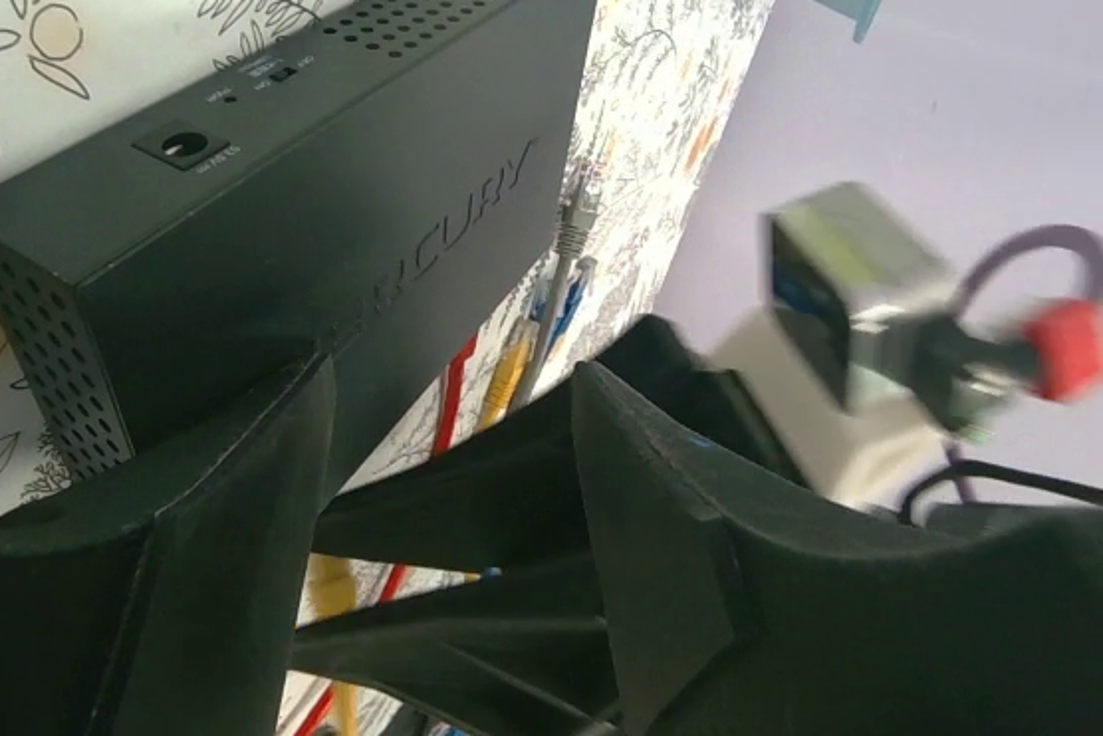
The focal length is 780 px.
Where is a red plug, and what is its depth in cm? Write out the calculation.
Position in the image: (1066, 332)
Opposite edges: (1057, 302), (1077, 395)
Size in the image = sqrt((1077 - 1057)^2 + (395 - 302)^2) = 95 px
Real size: about 1.9 cm
Distance = focal length * real size / size in the image = 780 * 1.9 / 95 = 15.6 cm
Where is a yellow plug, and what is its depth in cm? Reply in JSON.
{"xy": [334, 590], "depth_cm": 24.4}
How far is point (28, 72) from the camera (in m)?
0.103
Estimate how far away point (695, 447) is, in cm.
9.8
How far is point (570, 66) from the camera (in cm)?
21.0
